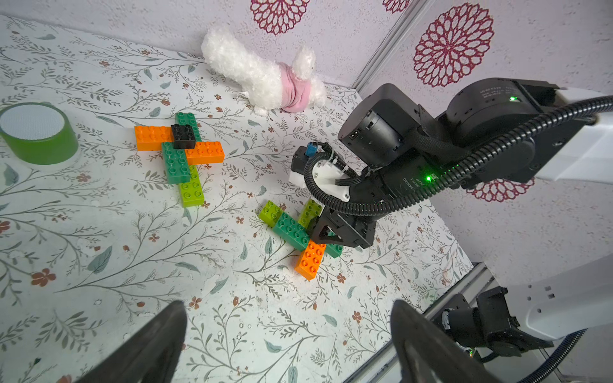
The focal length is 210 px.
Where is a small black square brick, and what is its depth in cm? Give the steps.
Location: (184, 136)
Endpoints: (182, 125), (184, 149)
Apparent size = √((184 − 182)² + (149 − 125)²) = 24 px
Physical size ≈ 3.7 cm
Depth = focal length × physical size / apparent size = 210 × 3.7 / 24 = 32.4 cm
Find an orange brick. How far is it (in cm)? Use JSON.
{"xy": [309, 261], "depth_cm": 35.4}
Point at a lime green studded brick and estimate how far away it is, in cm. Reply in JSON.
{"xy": [271, 212], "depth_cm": 38.7}
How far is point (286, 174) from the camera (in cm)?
47.3
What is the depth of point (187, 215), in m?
0.34
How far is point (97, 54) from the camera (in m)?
0.42
